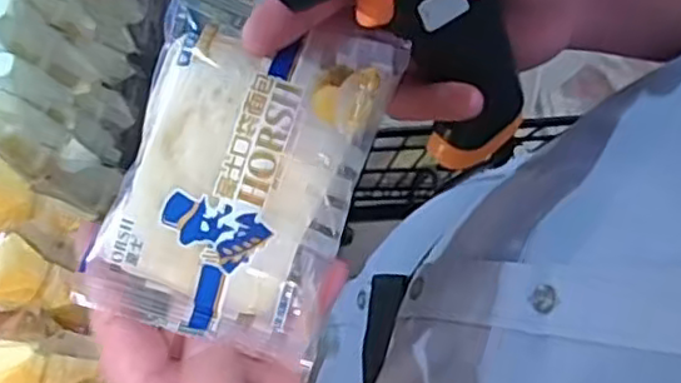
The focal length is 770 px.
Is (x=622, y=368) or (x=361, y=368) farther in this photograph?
(x=361, y=368)

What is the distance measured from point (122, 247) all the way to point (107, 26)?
0.33m

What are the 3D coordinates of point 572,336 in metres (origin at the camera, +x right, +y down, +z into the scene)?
(0.085, 0.053, 0.292)

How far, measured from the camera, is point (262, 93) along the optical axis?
0.908ft

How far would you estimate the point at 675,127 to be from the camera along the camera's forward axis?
1.051 feet

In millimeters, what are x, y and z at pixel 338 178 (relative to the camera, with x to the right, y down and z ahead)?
(-1, -5, 281)

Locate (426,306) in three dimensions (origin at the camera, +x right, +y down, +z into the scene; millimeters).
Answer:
(39, 52, 356)

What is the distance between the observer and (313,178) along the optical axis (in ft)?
0.91

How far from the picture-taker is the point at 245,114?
27.5 centimetres

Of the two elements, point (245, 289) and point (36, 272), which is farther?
point (36, 272)

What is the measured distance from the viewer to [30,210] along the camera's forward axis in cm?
40.7

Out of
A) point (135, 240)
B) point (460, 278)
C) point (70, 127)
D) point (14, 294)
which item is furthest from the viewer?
point (70, 127)

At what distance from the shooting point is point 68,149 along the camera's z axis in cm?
47.1

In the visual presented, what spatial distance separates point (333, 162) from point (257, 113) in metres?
0.03

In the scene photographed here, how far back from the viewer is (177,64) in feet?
0.91

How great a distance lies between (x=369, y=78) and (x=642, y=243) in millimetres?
115

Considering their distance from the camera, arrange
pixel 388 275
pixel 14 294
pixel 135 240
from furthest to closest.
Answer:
pixel 388 275
pixel 14 294
pixel 135 240

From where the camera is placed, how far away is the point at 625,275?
0.28 m

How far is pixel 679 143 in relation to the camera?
31.1cm

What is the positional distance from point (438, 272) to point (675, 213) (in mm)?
108

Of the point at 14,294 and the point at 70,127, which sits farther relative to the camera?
the point at 70,127

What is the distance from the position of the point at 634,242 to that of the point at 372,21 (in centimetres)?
12.6

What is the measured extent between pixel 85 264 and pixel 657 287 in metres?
0.20
